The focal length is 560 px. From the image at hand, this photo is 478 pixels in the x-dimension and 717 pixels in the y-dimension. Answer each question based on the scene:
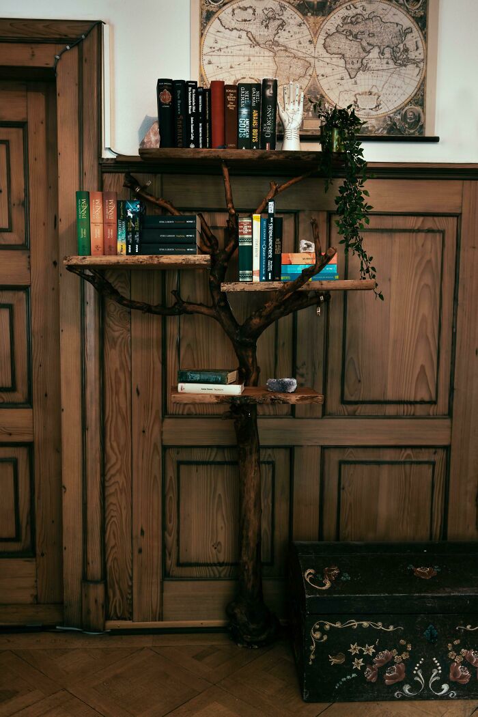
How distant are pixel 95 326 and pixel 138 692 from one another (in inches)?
52.2

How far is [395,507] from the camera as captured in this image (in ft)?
7.61

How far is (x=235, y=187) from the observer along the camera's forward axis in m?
2.16

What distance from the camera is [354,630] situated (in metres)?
1.87

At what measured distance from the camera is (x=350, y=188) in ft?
6.47

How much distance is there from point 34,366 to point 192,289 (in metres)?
0.75

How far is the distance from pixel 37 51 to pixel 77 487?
1.67 meters

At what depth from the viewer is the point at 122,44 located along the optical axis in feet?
6.86

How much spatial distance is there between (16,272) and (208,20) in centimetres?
124

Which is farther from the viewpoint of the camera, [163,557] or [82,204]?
[163,557]

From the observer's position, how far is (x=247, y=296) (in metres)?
2.20

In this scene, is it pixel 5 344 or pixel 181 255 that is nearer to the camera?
pixel 181 255

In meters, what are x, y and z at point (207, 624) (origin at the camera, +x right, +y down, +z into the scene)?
(-0.13, 1.10, 2.30)

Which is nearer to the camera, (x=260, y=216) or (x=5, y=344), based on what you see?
(x=260, y=216)

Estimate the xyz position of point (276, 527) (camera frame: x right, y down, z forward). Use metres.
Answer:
(0.16, 0.70, 2.31)

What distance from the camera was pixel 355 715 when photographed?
1.84 m

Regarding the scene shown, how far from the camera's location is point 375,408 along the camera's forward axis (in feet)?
7.47

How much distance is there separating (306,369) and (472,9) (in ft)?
5.02

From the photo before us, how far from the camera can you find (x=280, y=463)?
90.0 inches

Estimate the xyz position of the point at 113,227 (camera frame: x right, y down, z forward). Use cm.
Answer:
(-44, -46, 193)

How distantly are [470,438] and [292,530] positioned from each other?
833 millimetres
